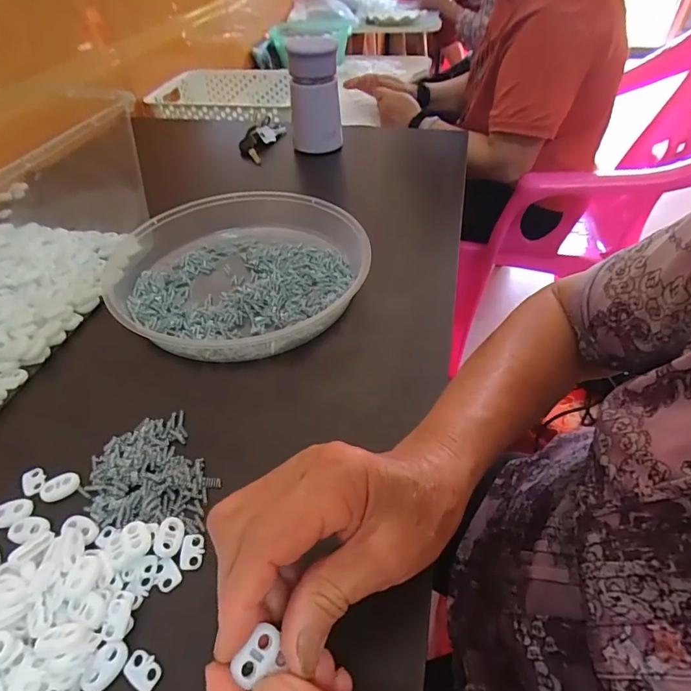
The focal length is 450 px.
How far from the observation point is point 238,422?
0.326m

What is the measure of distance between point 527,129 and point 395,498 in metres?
0.813

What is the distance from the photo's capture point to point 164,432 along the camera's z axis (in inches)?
12.39

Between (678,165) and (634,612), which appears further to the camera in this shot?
(678,165)

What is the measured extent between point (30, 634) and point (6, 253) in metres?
0.406

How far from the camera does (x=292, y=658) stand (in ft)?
0.562

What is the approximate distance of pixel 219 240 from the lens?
1.609 feet

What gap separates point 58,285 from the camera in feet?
1.406

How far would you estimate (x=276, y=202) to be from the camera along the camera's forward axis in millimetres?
497

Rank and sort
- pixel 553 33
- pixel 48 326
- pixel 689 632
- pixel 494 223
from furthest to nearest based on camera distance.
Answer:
pixel 494 223 → pixel 553 33 → pixel 48 326 → pixel 689 632

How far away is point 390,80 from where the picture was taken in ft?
3.424

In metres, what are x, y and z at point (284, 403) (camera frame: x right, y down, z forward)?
(-0.046, 0.044, 0.337)

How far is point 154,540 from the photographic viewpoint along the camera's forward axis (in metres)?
0.258

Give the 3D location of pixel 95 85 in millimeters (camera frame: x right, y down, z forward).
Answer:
(-459, -476, 823)

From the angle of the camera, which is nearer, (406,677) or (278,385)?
(406,677)

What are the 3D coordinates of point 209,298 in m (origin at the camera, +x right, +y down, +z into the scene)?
(-0.127, -0.044, 0.418)

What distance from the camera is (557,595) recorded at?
0.268 m

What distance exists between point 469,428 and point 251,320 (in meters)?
0.227

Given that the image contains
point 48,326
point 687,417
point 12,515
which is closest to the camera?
point 687,417

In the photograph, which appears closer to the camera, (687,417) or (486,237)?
(687,417)

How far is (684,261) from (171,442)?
0.326 meters

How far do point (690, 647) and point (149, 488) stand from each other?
0.289 meters

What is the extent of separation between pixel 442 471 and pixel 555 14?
0.826 m
